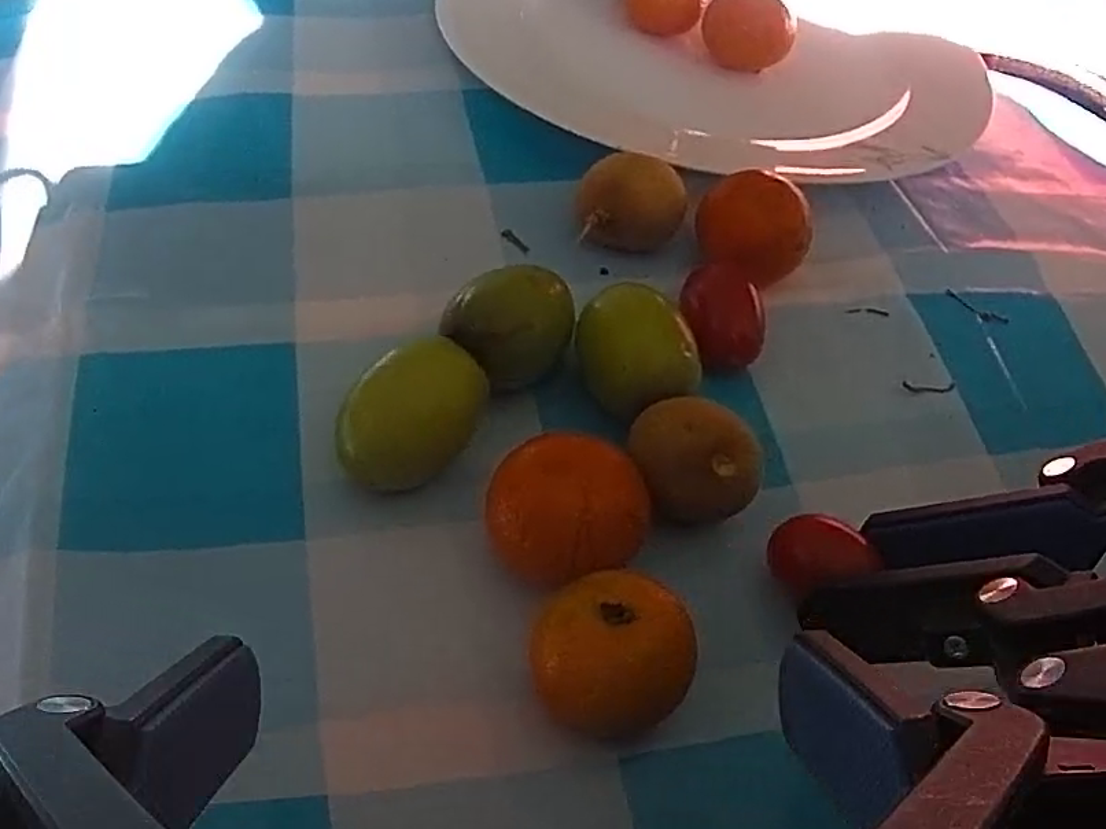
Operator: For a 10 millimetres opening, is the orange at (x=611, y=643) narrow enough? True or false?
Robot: False
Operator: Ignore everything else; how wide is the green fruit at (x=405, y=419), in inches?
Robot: ~1.4 inches
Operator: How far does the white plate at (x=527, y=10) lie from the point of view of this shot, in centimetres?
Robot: ~35.5 centimetres
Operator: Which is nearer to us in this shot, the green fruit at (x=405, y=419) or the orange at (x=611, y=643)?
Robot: The orange
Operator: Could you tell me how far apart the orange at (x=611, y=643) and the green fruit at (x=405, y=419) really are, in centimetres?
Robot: ~6.6 centimetres
